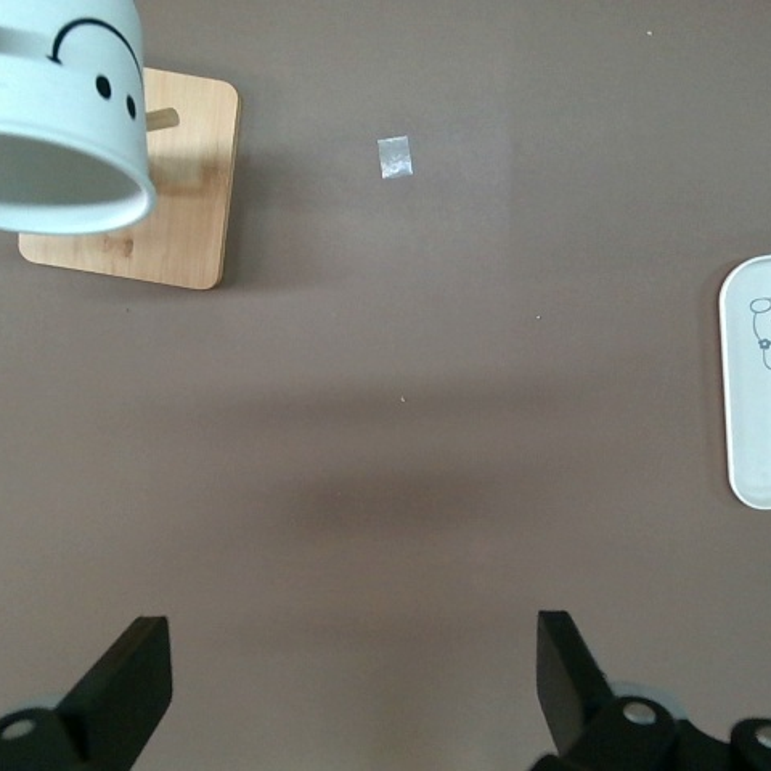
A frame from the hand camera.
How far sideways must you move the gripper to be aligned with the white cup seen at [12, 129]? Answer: Left by 0.119 meters
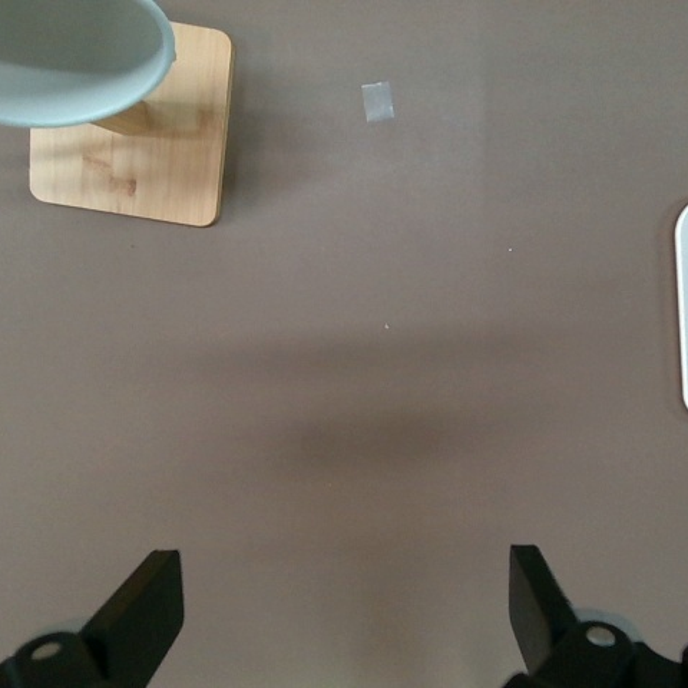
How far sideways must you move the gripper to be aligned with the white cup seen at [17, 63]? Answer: Left by 0.153 meters
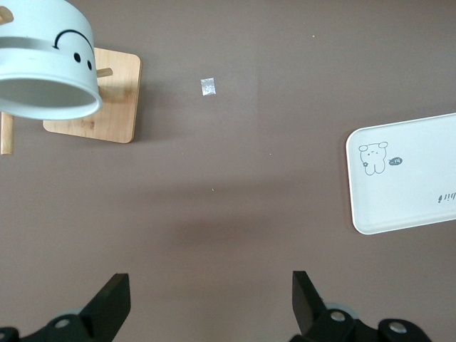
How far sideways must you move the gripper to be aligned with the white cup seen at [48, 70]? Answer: Left by 0.138 meters
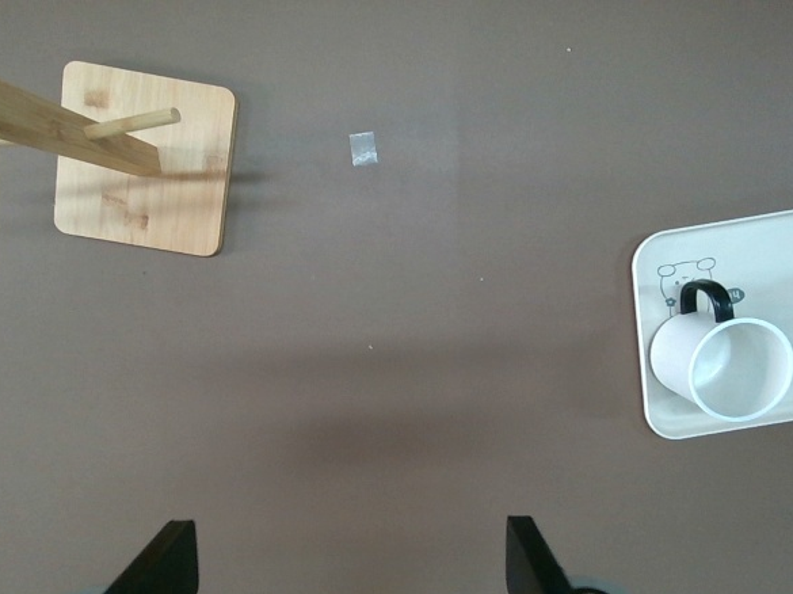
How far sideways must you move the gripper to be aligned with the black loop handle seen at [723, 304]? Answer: Right by 0.308 meters
